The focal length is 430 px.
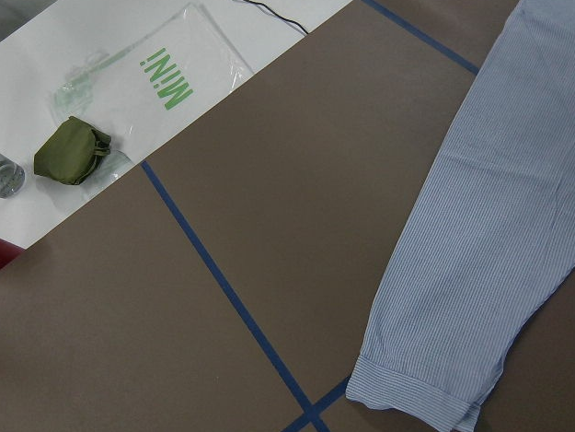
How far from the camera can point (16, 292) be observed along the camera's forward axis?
1.847 feet

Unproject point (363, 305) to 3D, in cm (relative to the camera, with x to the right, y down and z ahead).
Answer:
(7.9, 9.3, 44.6)

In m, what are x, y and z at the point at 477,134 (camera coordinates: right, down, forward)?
(0.218, -0.094, 0.493)

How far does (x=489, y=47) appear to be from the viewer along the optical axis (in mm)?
537

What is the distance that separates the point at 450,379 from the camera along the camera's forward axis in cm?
38.9

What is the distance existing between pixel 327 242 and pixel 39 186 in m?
0.582

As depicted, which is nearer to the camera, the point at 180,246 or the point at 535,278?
the point at 535,278

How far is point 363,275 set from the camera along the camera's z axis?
0.458 metres

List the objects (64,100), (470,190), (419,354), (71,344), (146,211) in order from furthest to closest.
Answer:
1. (64,100)
2. (146,211)
3. (71,344)
4. (470,190)
5. (419,354)

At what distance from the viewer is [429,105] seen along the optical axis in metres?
0.525

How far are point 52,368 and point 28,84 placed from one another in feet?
2.218

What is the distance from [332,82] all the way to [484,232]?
0.278 meters

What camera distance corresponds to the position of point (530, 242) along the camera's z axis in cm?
43.0

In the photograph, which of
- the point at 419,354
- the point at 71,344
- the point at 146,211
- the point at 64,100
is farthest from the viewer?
the point at 64,100

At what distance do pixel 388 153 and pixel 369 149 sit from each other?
0.024 metres

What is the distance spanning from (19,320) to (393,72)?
22.72 inches

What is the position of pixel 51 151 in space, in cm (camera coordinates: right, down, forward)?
(-41.8, -11.4, 75.5)

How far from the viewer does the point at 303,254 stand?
486 mm

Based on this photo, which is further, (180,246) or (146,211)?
(146,211)

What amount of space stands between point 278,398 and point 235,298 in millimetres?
116

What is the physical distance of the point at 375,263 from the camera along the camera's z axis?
46.0 centimetres

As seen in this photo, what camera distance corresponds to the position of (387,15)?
1.975 ft

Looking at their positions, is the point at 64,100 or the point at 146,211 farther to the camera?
the point at 64,100
